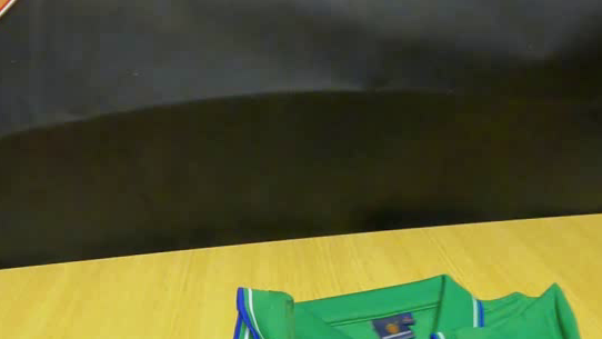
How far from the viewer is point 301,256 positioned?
13.50 inches

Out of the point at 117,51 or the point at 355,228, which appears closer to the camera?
the point at 117,51

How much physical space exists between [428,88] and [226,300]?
28.7cm

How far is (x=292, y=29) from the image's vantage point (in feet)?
0.917

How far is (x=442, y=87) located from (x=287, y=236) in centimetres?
23.5

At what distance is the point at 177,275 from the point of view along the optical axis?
31.6 cm

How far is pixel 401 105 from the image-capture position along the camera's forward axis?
12.57 inches

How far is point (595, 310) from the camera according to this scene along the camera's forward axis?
22.5 cm

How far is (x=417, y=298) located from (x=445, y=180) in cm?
16.2

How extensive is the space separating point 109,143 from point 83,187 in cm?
5.8

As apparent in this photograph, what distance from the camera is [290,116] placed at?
1.020 ft

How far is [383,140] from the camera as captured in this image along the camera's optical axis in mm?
334

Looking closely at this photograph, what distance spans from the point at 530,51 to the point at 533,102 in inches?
2.72

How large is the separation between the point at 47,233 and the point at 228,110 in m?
0.242

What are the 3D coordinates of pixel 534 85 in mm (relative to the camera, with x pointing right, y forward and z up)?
(258, 333, 129)

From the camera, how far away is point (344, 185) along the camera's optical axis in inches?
13.73

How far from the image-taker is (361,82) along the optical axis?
305 millimetres

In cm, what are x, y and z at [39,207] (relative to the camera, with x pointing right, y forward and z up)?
(-26.6, 29.3, -2.4)

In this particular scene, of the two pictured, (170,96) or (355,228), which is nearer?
(170,96)

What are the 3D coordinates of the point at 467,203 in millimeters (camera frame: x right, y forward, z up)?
(193, 383, -36)
